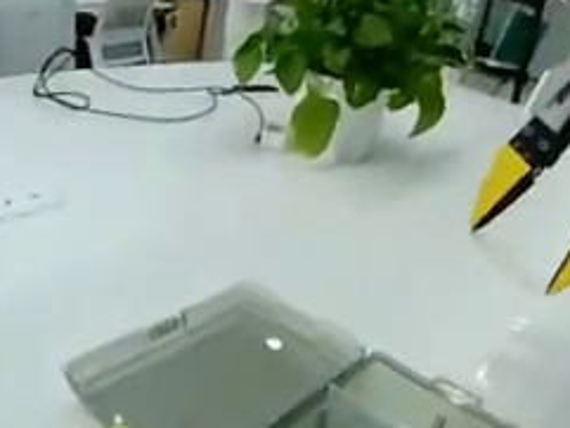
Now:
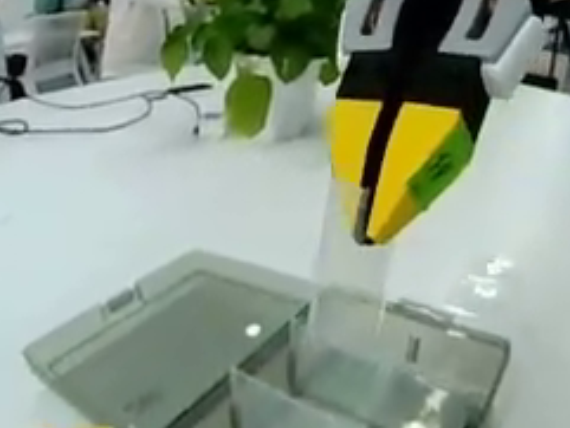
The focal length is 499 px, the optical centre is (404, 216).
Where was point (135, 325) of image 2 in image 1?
[176, 355]
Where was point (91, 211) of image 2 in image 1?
[142, 213]
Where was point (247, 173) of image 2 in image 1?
[305, 197]
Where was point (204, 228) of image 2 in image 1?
[253, 252]
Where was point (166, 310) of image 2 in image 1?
[208, 345]
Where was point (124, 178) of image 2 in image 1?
[179, 180]
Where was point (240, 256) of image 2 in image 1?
[284, 290]
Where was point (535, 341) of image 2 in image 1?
[554, 426]
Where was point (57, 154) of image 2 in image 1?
[115, 140]
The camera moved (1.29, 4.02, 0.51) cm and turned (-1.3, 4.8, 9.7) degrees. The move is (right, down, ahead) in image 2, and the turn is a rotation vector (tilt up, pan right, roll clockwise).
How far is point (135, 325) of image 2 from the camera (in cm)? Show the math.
Same point in image 1: (176, 355)
Lens distortion: too large to triangulate
Depth ~ 26.7 cm
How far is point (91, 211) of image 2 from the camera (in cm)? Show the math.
Same point in image 1: (142, 213)
Lens distortion: too large to triangulate
Depth ~ 43.7 cm
